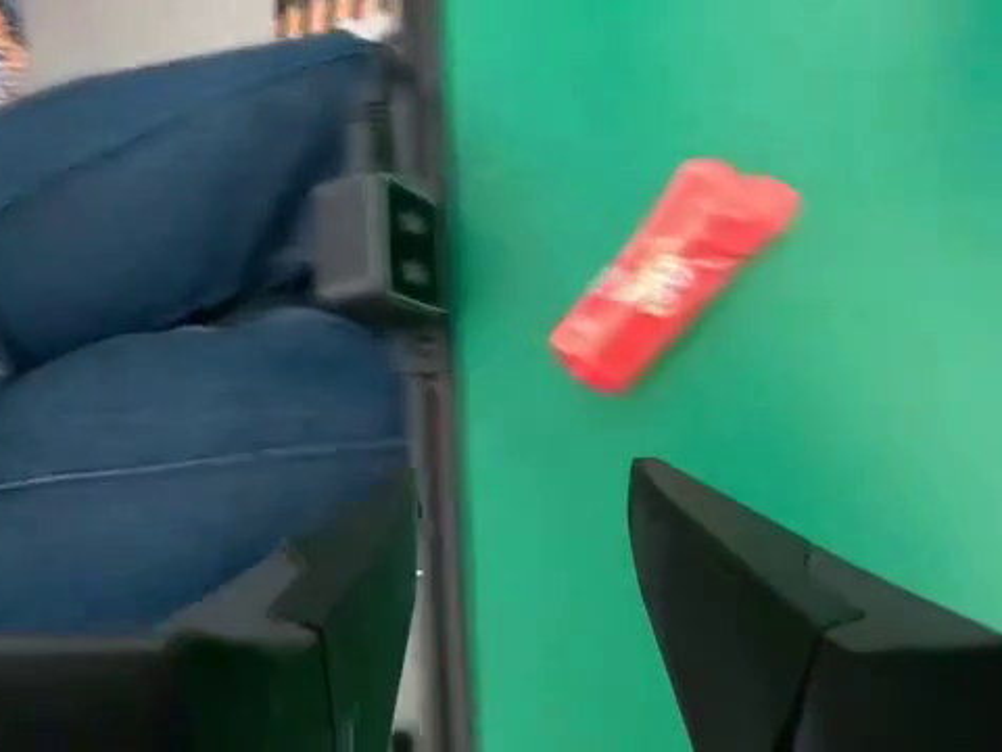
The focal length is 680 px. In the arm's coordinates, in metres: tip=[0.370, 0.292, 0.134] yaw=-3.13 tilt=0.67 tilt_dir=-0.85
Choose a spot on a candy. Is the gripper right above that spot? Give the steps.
Candy: at (673, 272)
Where the gripper would land: (679, 478)
Gap right in the image ≈ 0.005 m
Gap up in the image ≈ 0.065 m
Image right, in the arm's axes = (cos(yaw), sin(yaw)) = (cos(-3.13), sin(-3.13)) = (-1.000, -0.012)
Image up, in the arm's axes = (-sin(yaw), cos(yaw)) = (0.012, -1.000)
Move = gap right * image right + gap up * image up = 0.005 * (-1.000, -0.012) + 0.065 * (0.012, -1.000) = (-0.004, -0.065) m
Target = tip + move = (0.370, 0.292) + (-0.004, -0.065) = (0.366, 0.227) m
Length of the move = sqrt((-0.004)^2 + (-0.065)^2) = 0.065 m
Lined up (within 0.02 m)? 0.065 >= 0.02, so no
